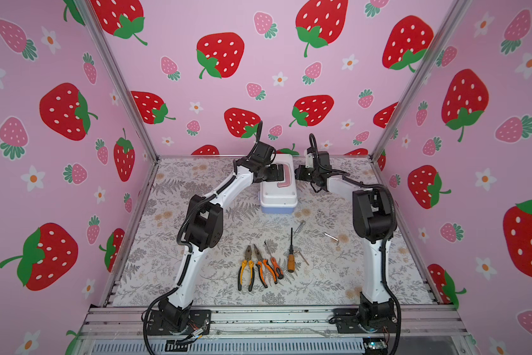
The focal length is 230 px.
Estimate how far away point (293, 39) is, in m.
0.84
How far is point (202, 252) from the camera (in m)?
0.62
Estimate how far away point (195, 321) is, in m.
0.75
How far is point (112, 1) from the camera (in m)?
0.75
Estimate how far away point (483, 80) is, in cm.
68.7
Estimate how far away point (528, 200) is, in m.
0.57
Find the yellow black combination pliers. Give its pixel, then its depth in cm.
(248, 251), 90.2 cm
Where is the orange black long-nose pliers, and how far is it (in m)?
(260, 264), 0.869 m
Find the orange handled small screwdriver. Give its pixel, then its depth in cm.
(278, 272), 84.0 cm
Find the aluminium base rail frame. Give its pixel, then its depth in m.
(432, 331), 0.741 m
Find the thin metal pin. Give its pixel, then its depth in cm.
(298, 252), 90.8 cm
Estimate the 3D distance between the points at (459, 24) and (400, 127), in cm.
41.4
